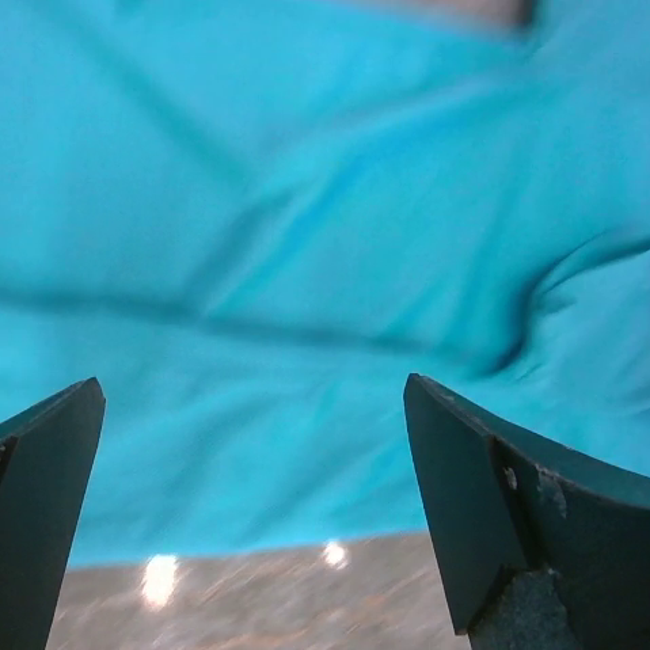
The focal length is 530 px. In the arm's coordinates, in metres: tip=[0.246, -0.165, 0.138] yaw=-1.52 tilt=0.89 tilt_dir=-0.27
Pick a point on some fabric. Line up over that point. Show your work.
Fabric: at (247, 212)
Spot straight below the gripper: (158, 350)
Offset right in the picture ≈ 0.046 m
Offset up in the picture ≈ 0.072 m
Picture right, in the arm's axes = (cos(yaw), sin(yaw)) = (cos(-1.52), sin(-1.52)) = (0.051, -0.999)
Picture up, in the arm's axes = (-sin(yaw), cos(yaw)) = (0.999, 0.051)
Move = offset right × picture right + offset up × picture up = 0.046 × (0.051, -0.999) + 0.072 × (0.999, 0.051) = (0.074, -0.042) m
Goal = tip + move = (0.246, -0.165) + (0.074, -0.042) = (0.320, -0.207) m
Length of the move = √(0.074² + (-0.042)²) = 0.085 m
Already lined up (within 0.02 m)? 0.085 ≥ 0.02, so no
